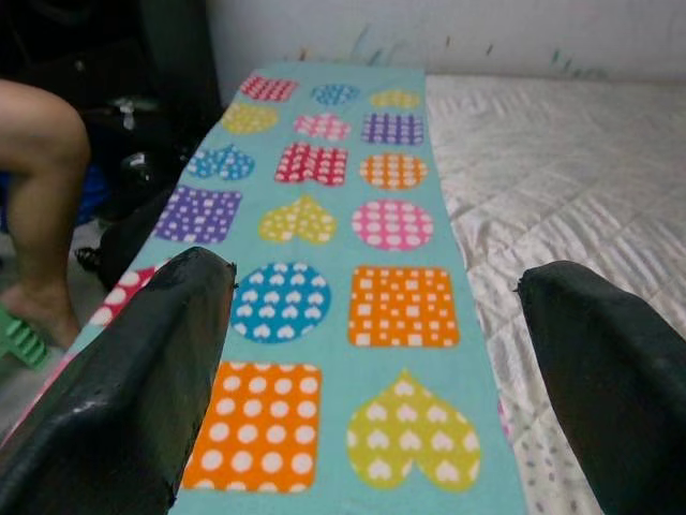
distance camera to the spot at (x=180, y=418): 7.3 cm
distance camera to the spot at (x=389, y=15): 118.0 cm
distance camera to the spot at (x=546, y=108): 105.6 cm
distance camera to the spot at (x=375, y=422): 44.0 cm
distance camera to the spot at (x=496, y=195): 76.6 cm
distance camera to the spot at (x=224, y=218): 70.1 cm
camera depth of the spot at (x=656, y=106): 108.3 cm
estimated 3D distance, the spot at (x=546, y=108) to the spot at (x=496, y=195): 44.3 cm
